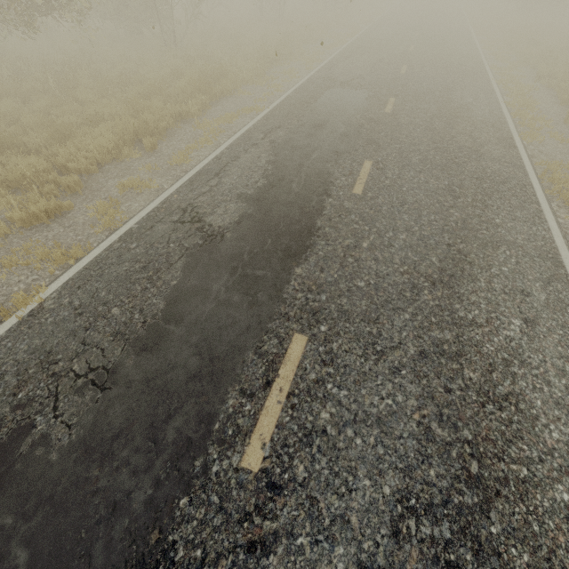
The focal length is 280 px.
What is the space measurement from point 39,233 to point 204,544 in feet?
18.6

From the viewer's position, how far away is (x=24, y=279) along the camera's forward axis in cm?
441

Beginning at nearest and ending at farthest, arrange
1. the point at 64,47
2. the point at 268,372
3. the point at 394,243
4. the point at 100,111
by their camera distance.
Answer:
1. the point at 268,372
2. the point at 394,243
3. the point at 100,111
4. the point at 64,47

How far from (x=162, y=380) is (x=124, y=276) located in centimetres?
189

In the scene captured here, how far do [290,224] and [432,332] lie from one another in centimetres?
281

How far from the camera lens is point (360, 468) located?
103 inches

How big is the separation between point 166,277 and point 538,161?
934cm

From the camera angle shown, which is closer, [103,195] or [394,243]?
[394,243]

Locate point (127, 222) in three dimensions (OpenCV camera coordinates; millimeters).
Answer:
(-2850, -1122, 5168)

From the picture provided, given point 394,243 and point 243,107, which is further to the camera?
point 243,107

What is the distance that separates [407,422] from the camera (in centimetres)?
288

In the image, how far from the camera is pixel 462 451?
274cm

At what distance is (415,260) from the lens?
14.6 ft

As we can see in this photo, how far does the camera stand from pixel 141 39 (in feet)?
53.3

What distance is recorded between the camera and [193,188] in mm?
5887

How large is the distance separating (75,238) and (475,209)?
7.45 m

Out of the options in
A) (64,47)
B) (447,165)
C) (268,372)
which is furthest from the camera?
(64,47)

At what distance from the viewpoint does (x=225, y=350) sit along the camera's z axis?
11.1 ft

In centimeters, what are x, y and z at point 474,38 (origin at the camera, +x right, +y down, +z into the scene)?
(1228, -1590, 1841)

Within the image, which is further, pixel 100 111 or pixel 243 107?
pixel 243 107

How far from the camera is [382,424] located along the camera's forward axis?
2.87m

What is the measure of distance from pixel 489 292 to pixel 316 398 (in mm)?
3031

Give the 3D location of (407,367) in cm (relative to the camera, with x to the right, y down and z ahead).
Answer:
(142, 96, 328)
